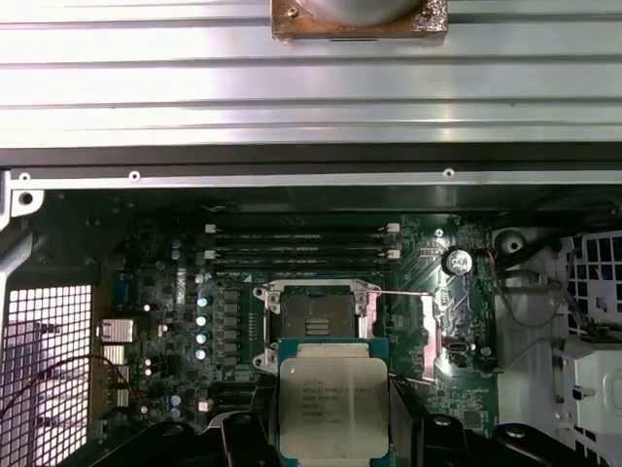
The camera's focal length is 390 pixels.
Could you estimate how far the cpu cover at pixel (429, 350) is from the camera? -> about 30.6 cm
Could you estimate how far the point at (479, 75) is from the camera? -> about 34.3 cm
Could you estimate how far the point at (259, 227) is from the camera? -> about 31.5 cm
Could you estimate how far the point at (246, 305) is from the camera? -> about 31.1 cm
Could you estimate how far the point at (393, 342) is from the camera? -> about 30.7 cm
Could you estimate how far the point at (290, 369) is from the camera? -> about 14.9 cm
